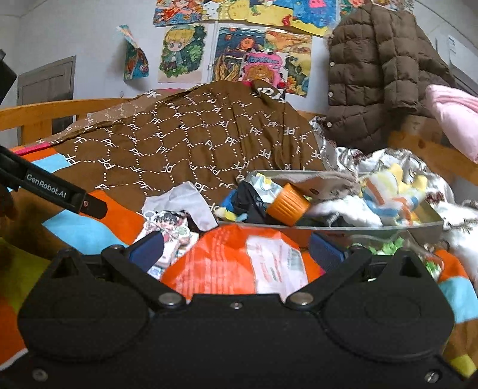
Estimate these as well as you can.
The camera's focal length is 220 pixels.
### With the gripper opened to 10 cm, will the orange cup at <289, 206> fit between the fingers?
yes

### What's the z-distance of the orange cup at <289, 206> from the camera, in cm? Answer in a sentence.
It's roughly 35.2 cm from the lens.

